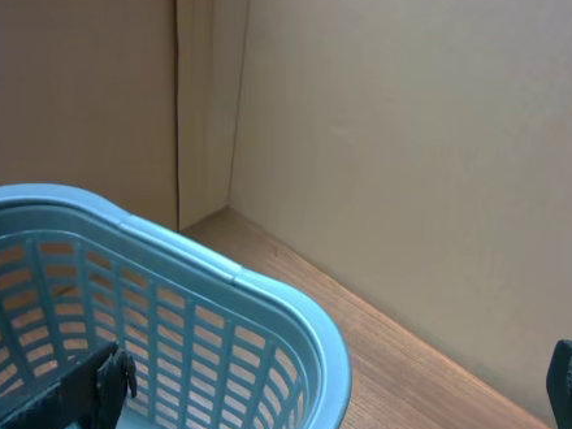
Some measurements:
Along the direction of approach, how far does the blue basket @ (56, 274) lie ahead of the tips? Round it.
Answer:
About 23 cm.
With respect to the gripper, is the blue basket located on the left or on the right?
Answer:
From what I can see, left.
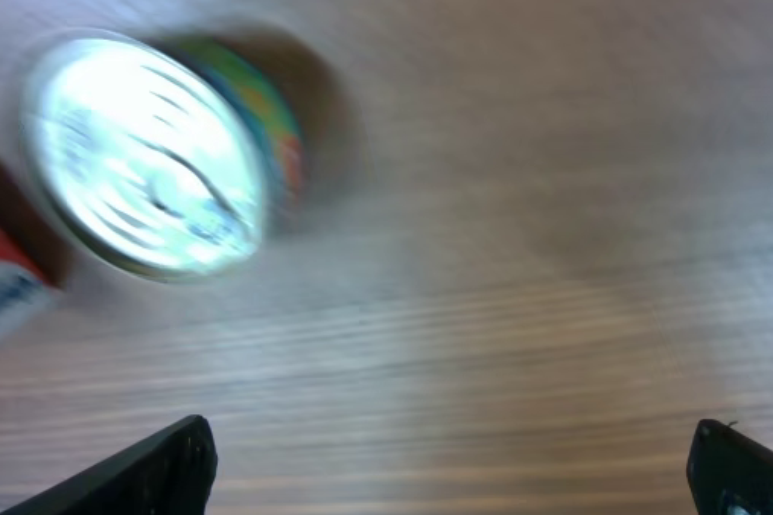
Along the direction of approach, how far does the round silver tin can lie ahead of the tips? Round it.
Answer:
About 7 cm.
With respect to the gripper, is the small red-and-white packet located on the left or on the right?
Answer:
From what I can see, left.
